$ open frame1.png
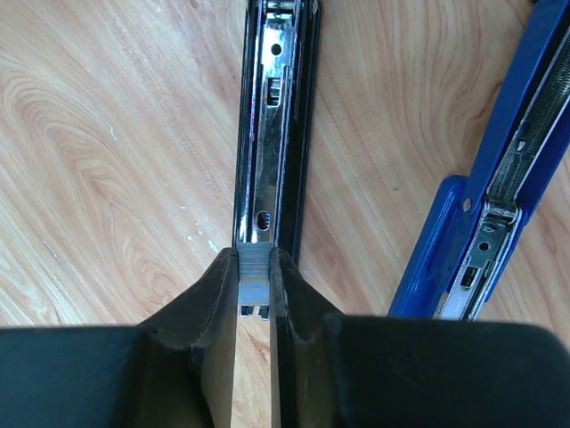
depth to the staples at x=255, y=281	14.9 centimeters.
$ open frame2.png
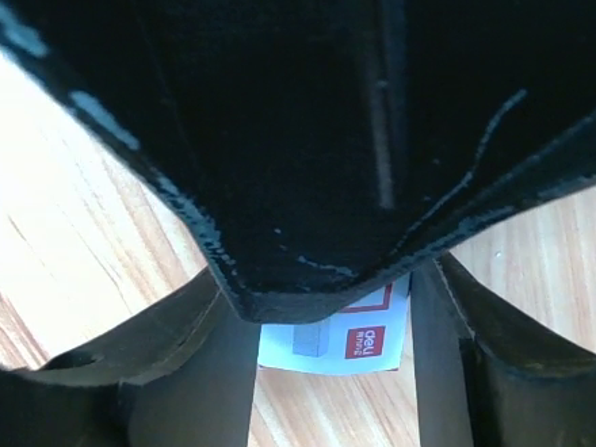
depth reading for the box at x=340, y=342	15.0 centimeters.
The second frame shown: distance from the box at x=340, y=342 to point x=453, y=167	9.8 centimeters.
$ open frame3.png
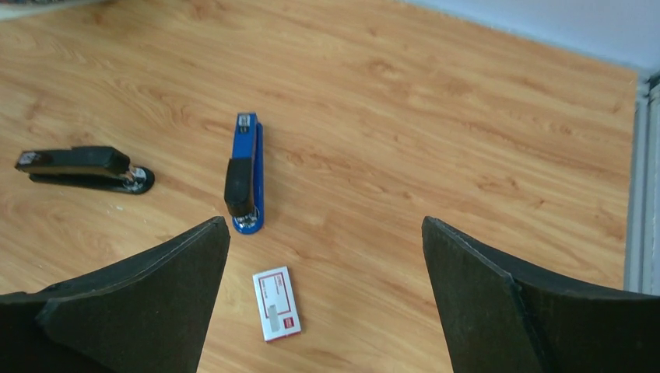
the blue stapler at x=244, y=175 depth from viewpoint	35.7 centimeters.
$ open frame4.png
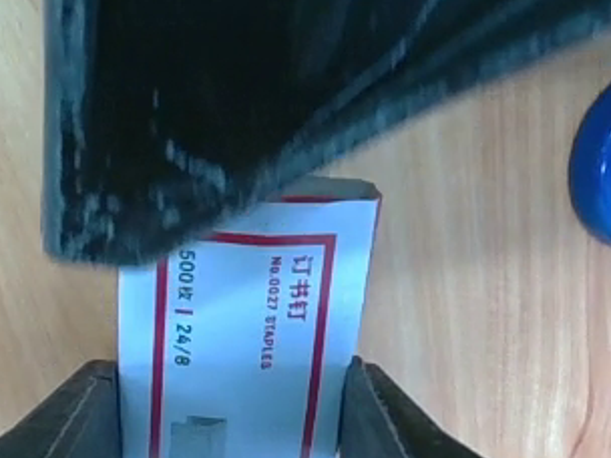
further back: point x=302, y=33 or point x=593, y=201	Point x=593, y=201.
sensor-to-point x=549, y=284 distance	17.7 centimeters.
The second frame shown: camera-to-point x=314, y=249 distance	7.2 centimeters.
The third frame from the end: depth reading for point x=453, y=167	5.9 centimeters.
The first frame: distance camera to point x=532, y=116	15.0 centimeters.
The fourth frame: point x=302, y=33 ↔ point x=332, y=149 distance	1.3 centimeters.
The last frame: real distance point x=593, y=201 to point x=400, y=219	3.7 centimeters.
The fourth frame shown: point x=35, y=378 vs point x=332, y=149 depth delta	5.8 centimeters.
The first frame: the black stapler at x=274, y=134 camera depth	15.0 centimeters.
